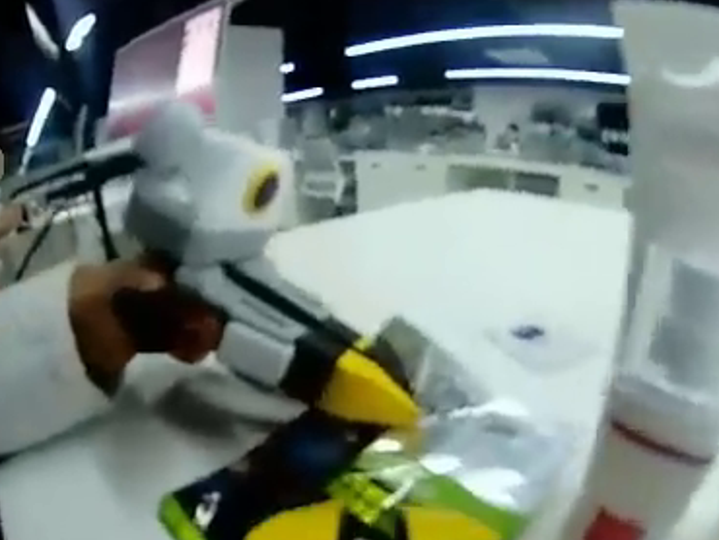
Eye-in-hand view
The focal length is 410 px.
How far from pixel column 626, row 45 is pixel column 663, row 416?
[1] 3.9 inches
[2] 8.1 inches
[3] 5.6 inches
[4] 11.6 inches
1

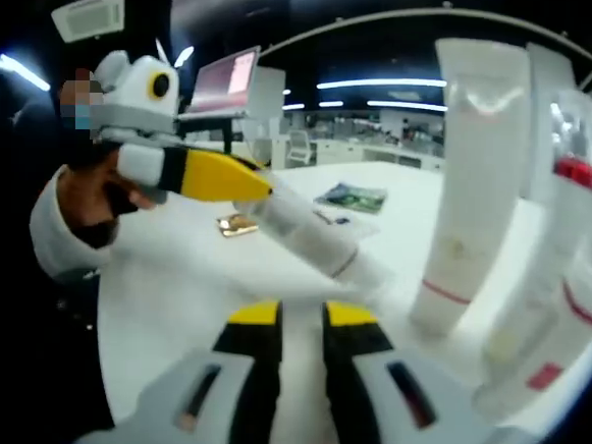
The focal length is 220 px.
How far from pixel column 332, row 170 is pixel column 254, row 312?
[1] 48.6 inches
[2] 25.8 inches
2

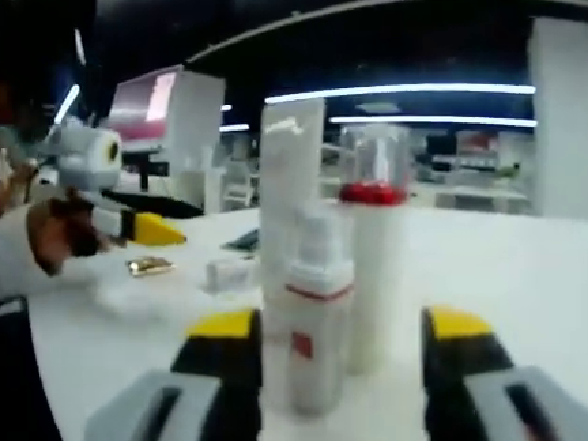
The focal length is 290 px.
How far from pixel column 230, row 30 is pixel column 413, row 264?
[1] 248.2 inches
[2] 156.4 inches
2

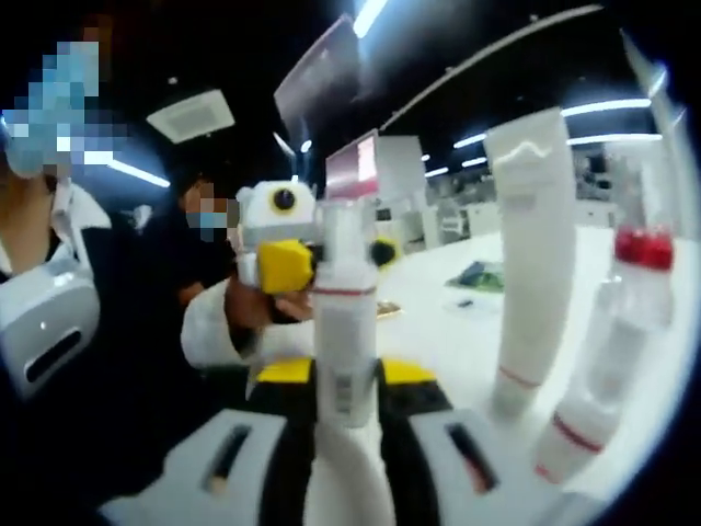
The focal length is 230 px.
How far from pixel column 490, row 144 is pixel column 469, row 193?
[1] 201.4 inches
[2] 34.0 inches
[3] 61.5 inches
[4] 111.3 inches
1

